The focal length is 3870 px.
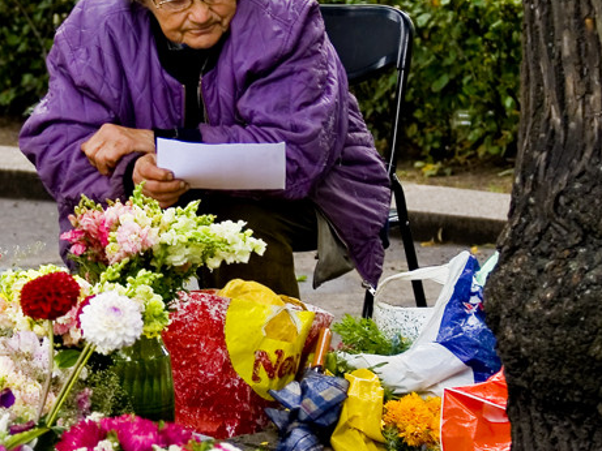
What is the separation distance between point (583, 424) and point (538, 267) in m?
0.28

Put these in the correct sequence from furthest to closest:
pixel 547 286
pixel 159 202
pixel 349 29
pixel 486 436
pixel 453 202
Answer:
pixel 453 202
pixel 349 29
pixel 159 202
pixel 486 436
pixel 547 286

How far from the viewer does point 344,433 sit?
8011 millimetres

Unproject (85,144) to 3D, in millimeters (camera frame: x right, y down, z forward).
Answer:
(-551, -209, 9889)

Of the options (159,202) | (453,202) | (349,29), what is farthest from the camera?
(453,202)

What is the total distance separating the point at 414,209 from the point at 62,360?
887cm

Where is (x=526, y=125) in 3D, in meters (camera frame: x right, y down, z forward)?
(0.39, -0.17, 6.76)

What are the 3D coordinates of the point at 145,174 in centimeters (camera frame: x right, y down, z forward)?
(-38, -13, 958)

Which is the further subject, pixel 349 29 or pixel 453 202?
pixel 453 202

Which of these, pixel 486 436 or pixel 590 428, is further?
pixel 486 436

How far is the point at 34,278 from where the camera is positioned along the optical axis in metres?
7.85

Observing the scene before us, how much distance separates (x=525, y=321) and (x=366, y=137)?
4.11 m

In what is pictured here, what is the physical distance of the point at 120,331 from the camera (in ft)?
24.3

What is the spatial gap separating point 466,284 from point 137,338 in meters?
1.24

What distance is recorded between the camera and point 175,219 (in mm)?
8374

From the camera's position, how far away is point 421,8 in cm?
1890

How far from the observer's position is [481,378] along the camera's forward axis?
8.60 m

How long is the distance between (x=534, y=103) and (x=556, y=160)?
0.43ft

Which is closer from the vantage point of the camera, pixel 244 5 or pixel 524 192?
pixel 524 192

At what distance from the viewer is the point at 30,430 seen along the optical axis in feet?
23.7

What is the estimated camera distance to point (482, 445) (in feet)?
25.9

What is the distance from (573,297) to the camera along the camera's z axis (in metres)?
6.41

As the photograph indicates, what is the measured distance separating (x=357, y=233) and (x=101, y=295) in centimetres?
300
